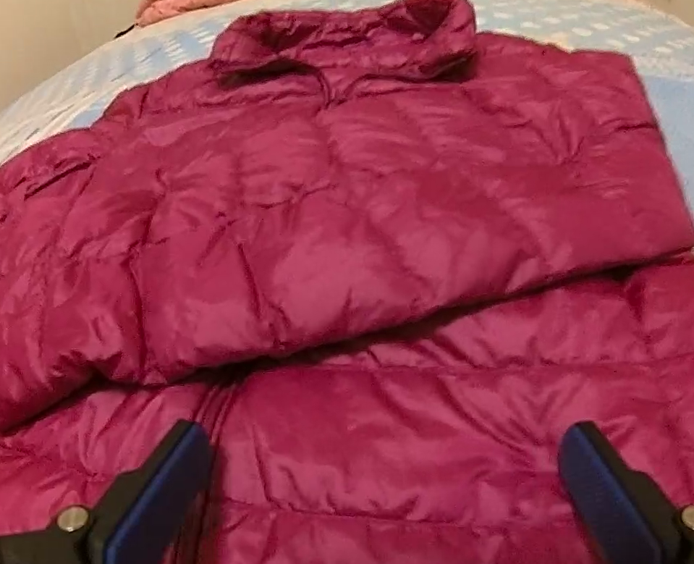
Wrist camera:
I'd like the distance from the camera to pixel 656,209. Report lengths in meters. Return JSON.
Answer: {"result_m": 0.153}
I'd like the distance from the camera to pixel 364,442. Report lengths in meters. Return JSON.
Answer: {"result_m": 0.118}
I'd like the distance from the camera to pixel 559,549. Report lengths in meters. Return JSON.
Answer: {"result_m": 0.087}
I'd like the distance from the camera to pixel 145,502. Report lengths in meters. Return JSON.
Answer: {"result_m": 0.076}
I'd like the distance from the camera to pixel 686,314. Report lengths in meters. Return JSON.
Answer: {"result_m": 0.125}
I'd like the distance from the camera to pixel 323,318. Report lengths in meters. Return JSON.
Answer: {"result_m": 0.138}
